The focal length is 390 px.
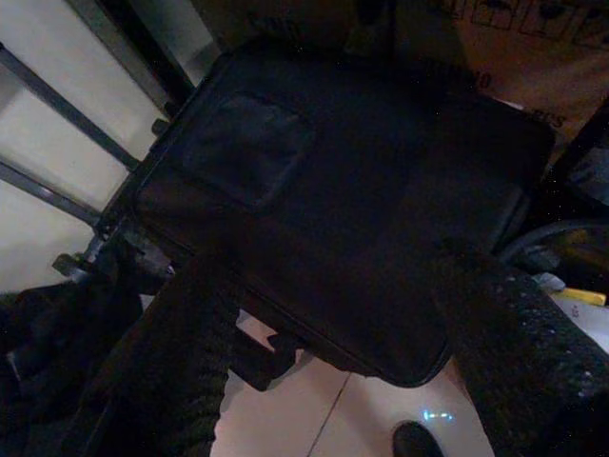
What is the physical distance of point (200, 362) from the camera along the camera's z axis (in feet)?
0.24

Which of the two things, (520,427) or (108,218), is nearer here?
(520,427)

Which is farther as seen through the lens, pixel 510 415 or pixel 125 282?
pixel 125 282

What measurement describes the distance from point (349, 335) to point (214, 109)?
354 mm

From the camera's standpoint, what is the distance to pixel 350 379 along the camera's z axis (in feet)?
2.05

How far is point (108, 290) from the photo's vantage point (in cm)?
63.5

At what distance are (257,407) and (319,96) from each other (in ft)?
1.62

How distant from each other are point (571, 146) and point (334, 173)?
0.24 metres

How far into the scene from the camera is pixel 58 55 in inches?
22.12

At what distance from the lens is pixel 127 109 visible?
696 millimetres

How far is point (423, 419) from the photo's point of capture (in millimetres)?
589

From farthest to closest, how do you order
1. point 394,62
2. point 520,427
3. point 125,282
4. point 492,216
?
point 125,282 → point 394,62 → point 492,216 → point 520,427

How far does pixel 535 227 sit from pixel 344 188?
0.20 m

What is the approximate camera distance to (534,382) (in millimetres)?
62

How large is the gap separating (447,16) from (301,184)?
25.2 centimetres

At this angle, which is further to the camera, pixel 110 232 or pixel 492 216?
pixel 110 232

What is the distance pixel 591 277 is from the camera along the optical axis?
44.4 cm

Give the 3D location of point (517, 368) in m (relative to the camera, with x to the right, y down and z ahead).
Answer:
(0.036, 0.024, 0.066)

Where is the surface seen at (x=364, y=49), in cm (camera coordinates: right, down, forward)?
(7.8, -24.1, 51.7)

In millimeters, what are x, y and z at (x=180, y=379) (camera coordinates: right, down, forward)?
(-22, 26, 66)

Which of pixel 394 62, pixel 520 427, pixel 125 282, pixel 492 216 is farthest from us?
pixel 125 282

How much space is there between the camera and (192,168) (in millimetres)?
521
